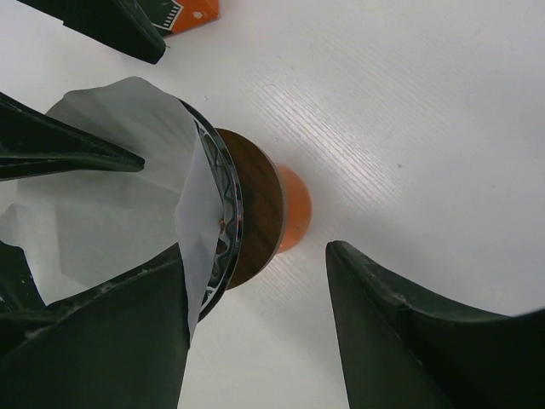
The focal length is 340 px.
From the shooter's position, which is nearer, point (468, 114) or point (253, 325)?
point (468, 114)

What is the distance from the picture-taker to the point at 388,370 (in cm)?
7.4

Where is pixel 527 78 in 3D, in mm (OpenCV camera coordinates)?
(217, -104, 278)

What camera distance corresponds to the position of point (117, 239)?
0.521ft

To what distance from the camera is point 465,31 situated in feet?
0.959

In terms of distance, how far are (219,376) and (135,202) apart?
0.261 metres

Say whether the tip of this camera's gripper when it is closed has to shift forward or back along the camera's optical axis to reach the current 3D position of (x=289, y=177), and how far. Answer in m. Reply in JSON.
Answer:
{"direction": "forward", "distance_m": 0.163}

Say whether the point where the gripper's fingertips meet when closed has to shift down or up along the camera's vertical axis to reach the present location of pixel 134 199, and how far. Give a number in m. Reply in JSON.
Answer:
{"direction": "up", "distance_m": 0.020}

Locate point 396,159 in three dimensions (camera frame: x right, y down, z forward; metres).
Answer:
(0.116, -0.039, 0.306)

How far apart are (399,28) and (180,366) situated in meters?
0.328

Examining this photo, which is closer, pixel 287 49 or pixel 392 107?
pixel 392 107

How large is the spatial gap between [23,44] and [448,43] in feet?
1.674

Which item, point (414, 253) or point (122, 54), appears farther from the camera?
point (122, 54)

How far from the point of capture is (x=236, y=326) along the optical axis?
0.346m

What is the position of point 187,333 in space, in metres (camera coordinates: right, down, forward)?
(-0.030, 0.048, 0.121)

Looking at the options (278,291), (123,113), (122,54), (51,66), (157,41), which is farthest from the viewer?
(51,66)

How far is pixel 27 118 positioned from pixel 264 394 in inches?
12.87

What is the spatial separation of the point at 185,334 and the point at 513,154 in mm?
300

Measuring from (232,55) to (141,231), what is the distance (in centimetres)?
25.7

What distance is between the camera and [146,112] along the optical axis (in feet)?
0.461

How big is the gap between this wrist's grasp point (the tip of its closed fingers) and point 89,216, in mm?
85

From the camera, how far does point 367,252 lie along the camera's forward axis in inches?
12.25

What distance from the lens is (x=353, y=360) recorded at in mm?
104

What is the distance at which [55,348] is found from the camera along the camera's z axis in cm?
5.0

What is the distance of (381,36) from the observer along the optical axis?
0.312m

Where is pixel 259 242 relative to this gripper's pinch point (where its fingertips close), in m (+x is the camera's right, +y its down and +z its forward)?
(-0.004, 0.005, 0.044)

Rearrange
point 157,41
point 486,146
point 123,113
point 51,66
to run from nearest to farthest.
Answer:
point 123,113
point 157,41
point 486,146
point 51,66
